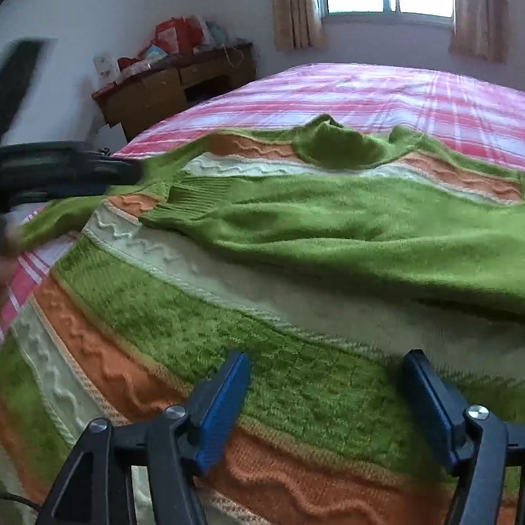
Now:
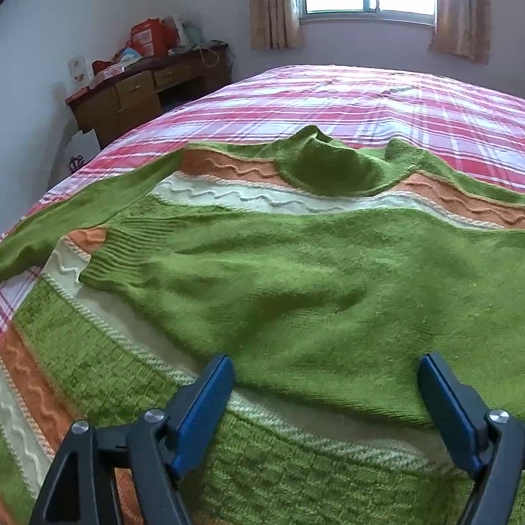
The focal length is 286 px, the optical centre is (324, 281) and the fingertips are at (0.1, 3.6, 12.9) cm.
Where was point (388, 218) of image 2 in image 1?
[383, 182]
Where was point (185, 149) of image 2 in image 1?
[213, 134]
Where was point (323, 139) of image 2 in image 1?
[334, 124]
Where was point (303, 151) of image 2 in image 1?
[316, 135]
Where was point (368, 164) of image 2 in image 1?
[372, 144]
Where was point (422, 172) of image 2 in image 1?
[419, 150]
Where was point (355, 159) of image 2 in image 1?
[360, 140]
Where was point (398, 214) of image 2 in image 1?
[392, 180]
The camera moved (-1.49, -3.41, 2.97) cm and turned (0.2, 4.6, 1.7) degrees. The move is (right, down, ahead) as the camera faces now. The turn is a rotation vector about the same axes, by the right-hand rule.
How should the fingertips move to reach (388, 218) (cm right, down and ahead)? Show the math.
In image 1: (383, 182)
Lens distortion: too large to triangulate
Estimated depth ≈ 17.2 cm
Right of the camera ≈ 4.0 cm
Down from the camera ≈ -3.9 cm
From the fingertips = (right, down, depth) − fingertips = (4.0, -3.9, 17.2) − (0.1, 3.6, 12.9) = (3.9, -7.5, 4.3) cm
Is that point where the fingertips would close? no
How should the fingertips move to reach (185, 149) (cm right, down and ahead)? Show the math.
In image 1: (213, 134)
Lens distortion: too large to triangulate
Estimated depth ≈ 26.0 cm
Right of the camera ≈ -15.1 cm
Down from the camera ≈ -14.4 cm
From the fingertips = (right, down, depth) − fingertips = (-15.1, -14.4, 26.0) − (0.1, 3.6, 12.9) = (-15.2, -18.0, 13.1) cm
Is that point where the fingertips would close? no
